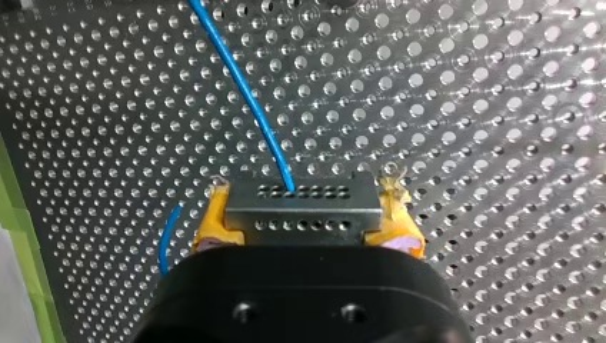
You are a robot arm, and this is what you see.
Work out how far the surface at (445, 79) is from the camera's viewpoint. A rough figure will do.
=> 28 centimeters
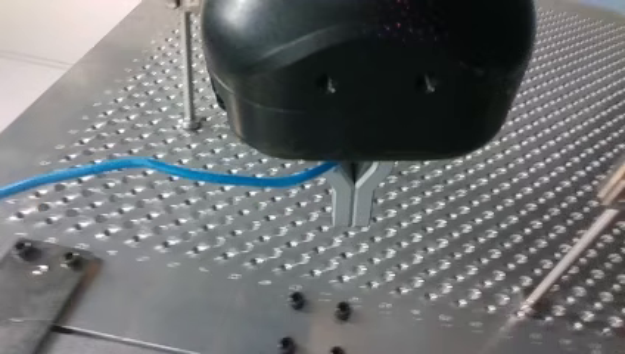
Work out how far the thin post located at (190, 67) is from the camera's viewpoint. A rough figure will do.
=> 35 centimeters
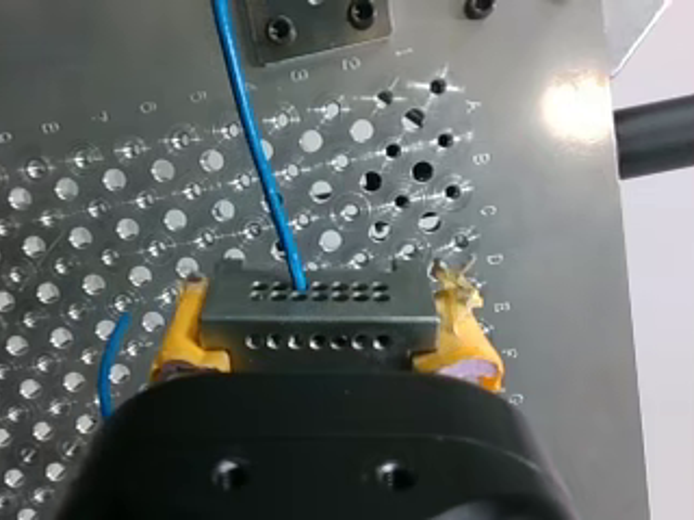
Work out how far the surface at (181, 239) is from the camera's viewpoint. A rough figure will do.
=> 26 centimeters
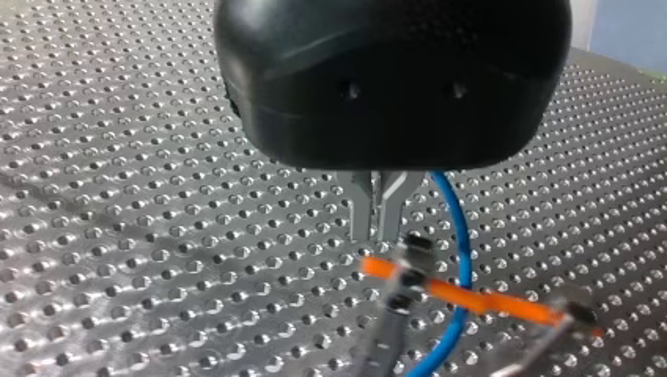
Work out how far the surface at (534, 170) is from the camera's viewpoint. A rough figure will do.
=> 42 centimeters
